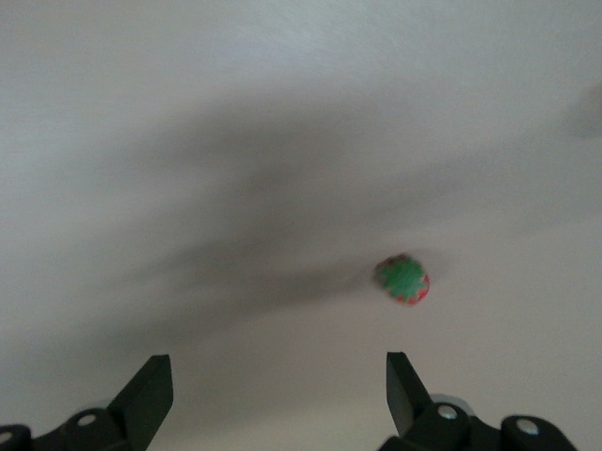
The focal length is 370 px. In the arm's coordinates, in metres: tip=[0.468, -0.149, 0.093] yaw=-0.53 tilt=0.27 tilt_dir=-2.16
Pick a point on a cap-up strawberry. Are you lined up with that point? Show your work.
Cap-up strawberry: at (403, 280)
Spot straight below the gripper: (288, 259)
Offset right in the picture ≈ 0.079 m
Offset up in the picture ≈ -0.013 m
Picture right, in the arm's axes = (cos(yaw), sin(yaw)) = (cos(-0.53), sin(-0.53)) = (0.863, -0.506)
Picture up, in the arm's axes = (-sin(yaw), cos(yaw)) = (0.506, 0.863)
Move = offset right × picture right + offset up × picture up = 0.079 × (0.863, -0.506) + (-0.013) × (0.506, 0.863) = (0.062, -0.051) m
Target = tip + move = (0.468, -0.149) + (0.062, -0.051) = (0.530, -0.200) m
Length of the move = √(0.062² + (-0.051)²) = 0.080 m
Lined up (within 0.02 m)? 0.080 ≥ 0.02, so no
